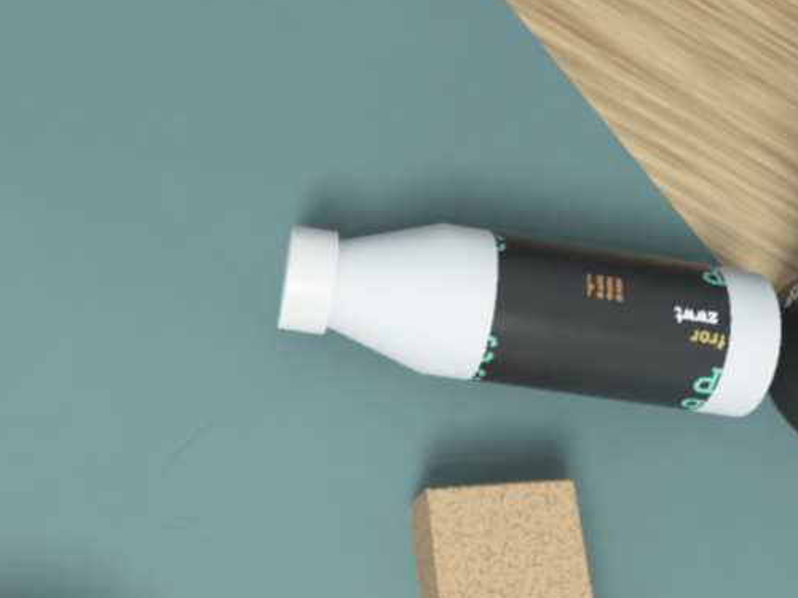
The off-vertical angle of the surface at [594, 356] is 41 degrees.
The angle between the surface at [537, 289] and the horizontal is 6 degrees.
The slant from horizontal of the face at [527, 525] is 0 degrees.
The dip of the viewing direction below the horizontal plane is 66 degrees.
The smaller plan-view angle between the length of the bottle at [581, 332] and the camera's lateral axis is 5 degrees.
